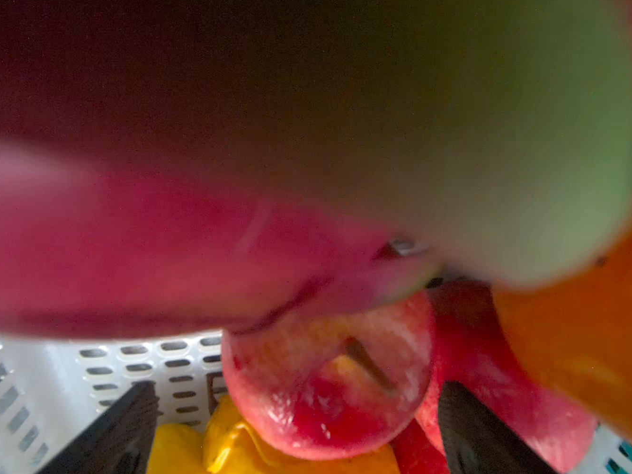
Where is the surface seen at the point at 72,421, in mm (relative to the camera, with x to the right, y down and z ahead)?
(-110, 77, 141)

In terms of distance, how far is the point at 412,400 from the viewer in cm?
8.3

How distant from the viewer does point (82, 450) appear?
0.07 m

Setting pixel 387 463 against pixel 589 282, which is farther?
pixel 387 463

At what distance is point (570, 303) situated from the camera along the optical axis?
2.68 inches

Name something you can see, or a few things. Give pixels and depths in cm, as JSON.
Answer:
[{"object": "red apple", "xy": [324, 387], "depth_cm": 7.8}]

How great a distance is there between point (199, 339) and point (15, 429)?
76 mm

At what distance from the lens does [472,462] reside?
86mm

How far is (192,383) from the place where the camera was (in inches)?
5.63

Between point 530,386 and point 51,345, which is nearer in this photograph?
point 530,386

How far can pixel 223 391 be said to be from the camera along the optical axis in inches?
5.77

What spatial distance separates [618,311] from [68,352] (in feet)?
0.55

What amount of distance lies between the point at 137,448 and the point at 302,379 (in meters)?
0.05

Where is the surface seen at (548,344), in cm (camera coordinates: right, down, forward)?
(4.9, 2.1, 7.2)

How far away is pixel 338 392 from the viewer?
0.258ft

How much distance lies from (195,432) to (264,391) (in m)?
0.09

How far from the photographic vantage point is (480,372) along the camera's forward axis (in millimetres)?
101
